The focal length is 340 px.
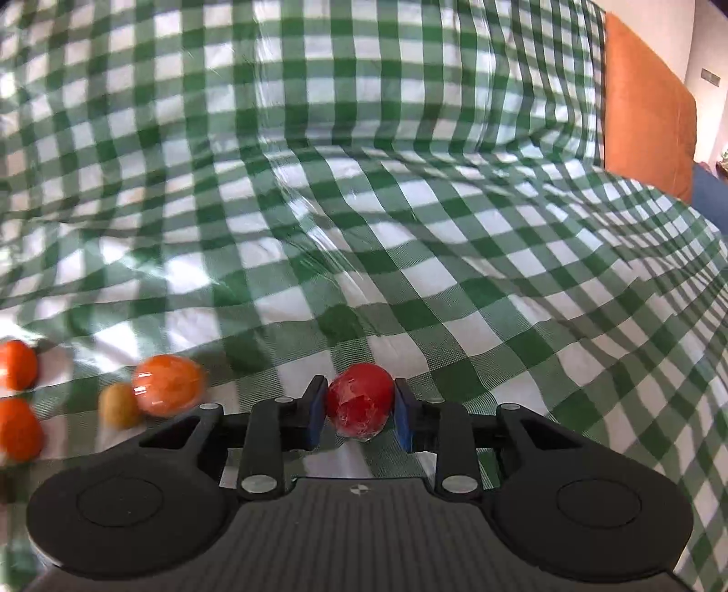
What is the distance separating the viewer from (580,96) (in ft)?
1.521

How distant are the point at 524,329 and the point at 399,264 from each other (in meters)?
0.107

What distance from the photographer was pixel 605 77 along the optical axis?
462 millimetres

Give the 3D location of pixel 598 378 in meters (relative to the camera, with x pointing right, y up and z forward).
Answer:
(0.161, -0.050, 0.186)

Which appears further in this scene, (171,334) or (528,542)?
(171,334)

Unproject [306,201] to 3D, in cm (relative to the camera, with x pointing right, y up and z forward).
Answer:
(-5.1, 9.7, 30.9)

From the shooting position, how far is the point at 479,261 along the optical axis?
284 millimetres

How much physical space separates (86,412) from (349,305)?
0.184 meters

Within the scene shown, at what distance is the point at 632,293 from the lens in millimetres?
270

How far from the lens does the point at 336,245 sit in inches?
10.30

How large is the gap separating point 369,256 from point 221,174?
0.206 meters

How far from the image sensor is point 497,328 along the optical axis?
0.222 meters

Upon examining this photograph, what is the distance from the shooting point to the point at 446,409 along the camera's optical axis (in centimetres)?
9.2

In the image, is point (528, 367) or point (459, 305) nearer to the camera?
point (528, 367)

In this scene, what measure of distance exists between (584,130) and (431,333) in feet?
1.948

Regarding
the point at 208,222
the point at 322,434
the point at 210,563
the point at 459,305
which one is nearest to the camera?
the point at 210,563

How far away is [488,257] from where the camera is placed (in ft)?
0.976
